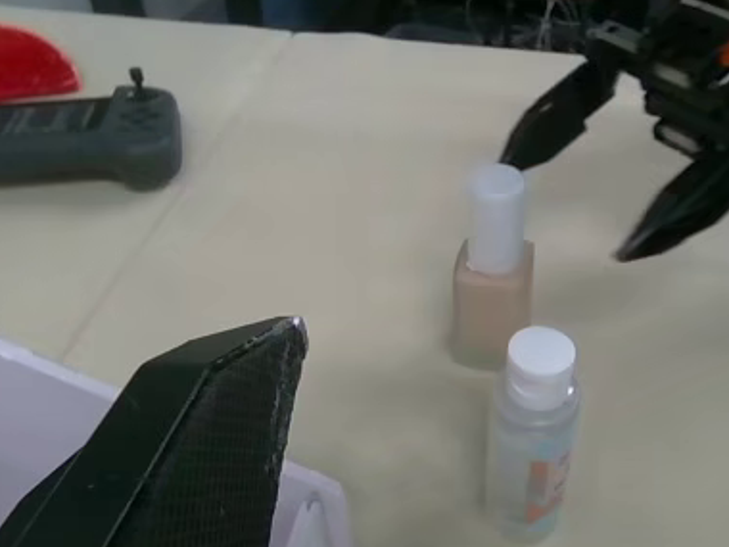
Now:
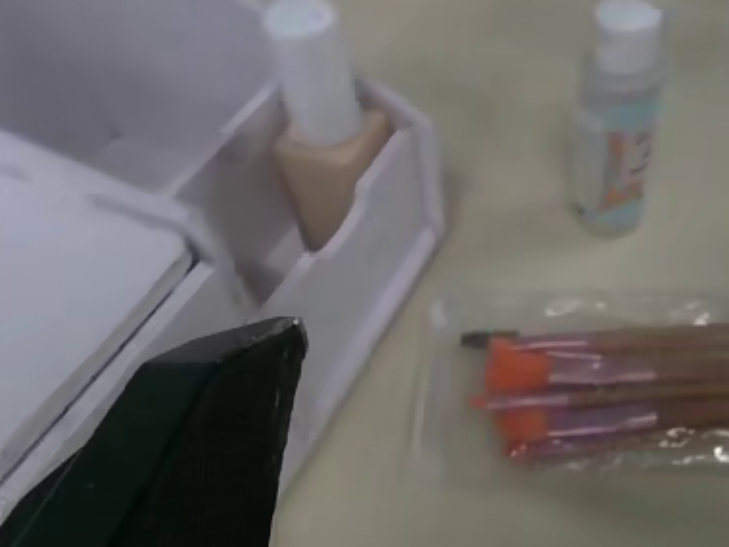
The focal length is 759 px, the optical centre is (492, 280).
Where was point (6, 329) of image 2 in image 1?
out of view
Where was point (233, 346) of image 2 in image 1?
on the gripper
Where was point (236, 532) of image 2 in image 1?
on the gripper
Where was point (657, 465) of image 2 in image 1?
out of view
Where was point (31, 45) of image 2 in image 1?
out of view
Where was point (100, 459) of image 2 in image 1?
on the gripper
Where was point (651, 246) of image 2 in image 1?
[579, 546]
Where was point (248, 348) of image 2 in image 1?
on the gripper
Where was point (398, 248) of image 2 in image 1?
out of view
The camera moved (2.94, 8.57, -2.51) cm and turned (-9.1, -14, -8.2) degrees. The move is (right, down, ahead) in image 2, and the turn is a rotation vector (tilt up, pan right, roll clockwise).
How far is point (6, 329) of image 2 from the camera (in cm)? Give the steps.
Match in image 1: out of view, so can't triangulate
Depth ≈ 16.8 cm
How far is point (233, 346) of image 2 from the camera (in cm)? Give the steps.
Match in image 1: it moves with the camera, so can't triangulate
Depth ≈ 8.2 cm
